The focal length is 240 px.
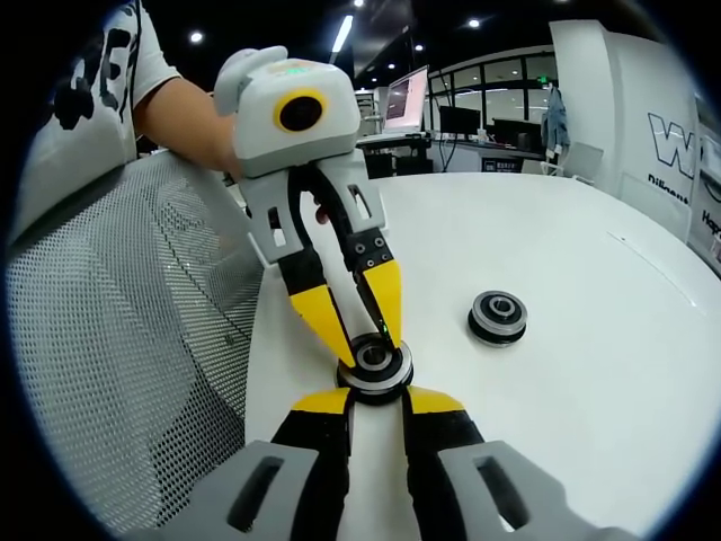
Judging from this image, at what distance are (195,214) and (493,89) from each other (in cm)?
416.0

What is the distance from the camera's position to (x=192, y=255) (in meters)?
0.170

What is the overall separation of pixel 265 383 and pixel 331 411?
7.4 centimetres

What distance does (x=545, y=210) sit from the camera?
0.372 m

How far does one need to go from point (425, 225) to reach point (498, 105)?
3.850 meters

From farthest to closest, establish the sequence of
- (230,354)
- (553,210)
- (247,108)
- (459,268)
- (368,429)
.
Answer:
(553,210)
(459,268)
(230,354)
(368,429)
(247,108)

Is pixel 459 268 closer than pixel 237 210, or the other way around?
pixel 459 268

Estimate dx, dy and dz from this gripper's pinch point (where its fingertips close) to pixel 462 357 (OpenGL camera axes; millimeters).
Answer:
(55, 9, -16)

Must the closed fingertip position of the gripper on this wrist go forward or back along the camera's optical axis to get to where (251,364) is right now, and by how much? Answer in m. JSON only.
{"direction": "forward", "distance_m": 0.024}

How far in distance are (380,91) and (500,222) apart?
16.132ft

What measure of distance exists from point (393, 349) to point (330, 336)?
0.037m

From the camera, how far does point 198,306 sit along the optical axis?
0.158 meters

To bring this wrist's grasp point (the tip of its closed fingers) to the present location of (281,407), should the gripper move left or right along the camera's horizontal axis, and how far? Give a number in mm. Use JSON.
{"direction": "left", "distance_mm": 58}

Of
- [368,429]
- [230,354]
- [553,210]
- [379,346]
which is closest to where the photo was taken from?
[368,429]

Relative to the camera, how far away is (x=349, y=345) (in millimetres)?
126

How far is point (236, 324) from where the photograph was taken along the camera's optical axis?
0.188 m

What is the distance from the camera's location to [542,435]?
0.278 ft

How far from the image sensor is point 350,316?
186 mm

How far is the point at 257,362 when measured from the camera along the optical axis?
151 millimetres

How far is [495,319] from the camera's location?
0.142 meters

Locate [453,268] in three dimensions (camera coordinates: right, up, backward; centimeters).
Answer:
(8.1, 0.8, -22.8)

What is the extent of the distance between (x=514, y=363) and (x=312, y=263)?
14.1 centimetres

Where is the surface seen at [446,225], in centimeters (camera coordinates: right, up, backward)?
(10.4, 7.1, -31.6)

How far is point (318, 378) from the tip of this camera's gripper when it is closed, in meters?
0.040

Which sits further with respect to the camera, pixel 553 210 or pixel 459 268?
pixel 553 210

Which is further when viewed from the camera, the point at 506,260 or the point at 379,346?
the point at 506,260

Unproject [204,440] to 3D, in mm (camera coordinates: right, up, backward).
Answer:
(-109, -106, -99)
